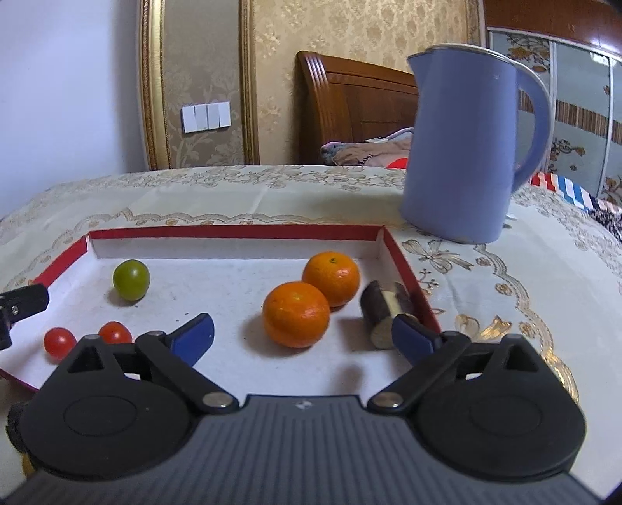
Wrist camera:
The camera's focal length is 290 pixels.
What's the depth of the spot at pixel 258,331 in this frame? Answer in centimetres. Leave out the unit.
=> 19.3
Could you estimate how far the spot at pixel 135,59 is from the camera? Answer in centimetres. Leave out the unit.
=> 69.0
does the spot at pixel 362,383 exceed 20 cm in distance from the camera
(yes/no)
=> no
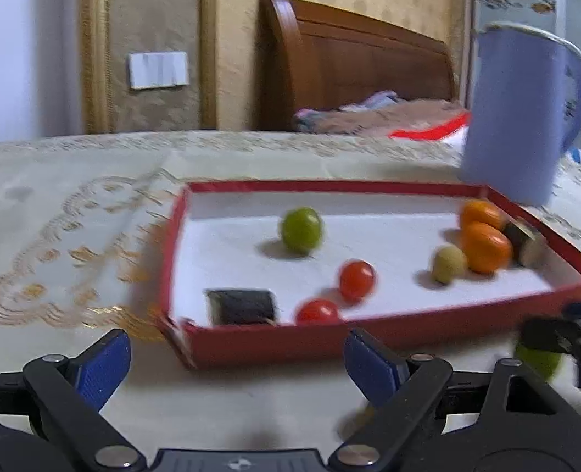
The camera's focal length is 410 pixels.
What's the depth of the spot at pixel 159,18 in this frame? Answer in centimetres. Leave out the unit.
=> 89.5
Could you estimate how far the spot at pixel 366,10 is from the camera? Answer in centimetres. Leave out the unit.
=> 167.1
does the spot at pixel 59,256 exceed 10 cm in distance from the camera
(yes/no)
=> yes
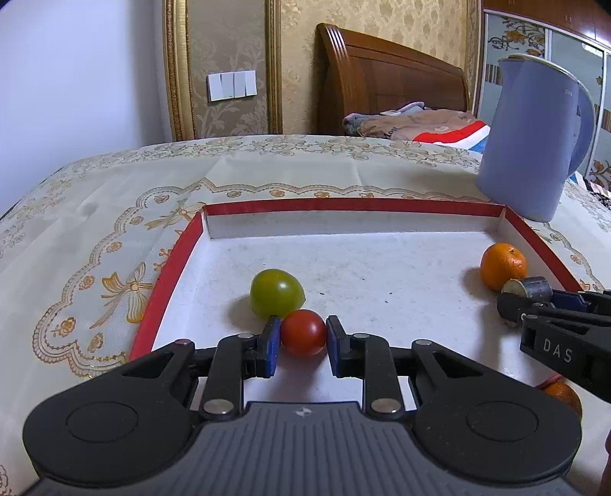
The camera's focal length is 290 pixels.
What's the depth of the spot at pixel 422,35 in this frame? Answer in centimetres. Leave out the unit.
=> 134.0
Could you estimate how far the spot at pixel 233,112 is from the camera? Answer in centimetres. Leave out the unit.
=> 83.6
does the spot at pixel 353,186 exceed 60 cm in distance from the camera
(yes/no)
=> no
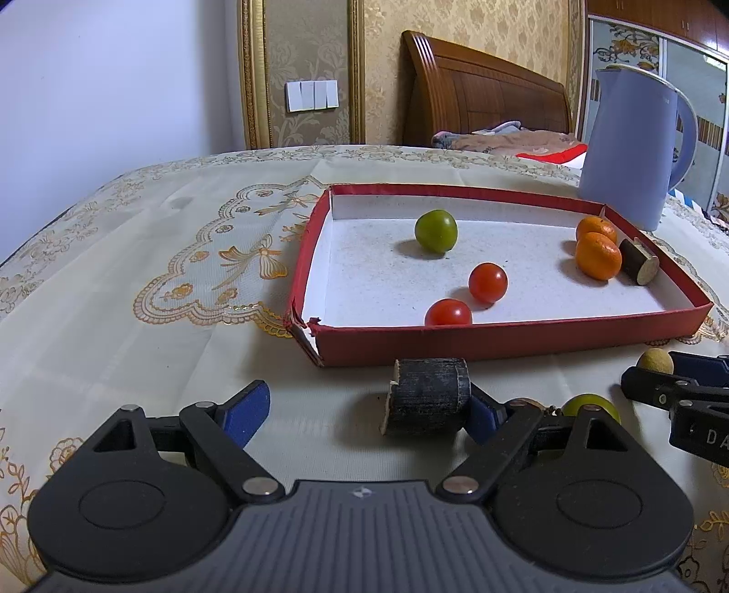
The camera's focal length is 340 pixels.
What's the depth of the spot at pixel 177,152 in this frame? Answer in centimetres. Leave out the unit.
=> 75.8
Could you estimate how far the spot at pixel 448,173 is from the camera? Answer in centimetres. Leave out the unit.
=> 46.2
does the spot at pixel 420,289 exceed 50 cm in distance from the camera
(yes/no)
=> no
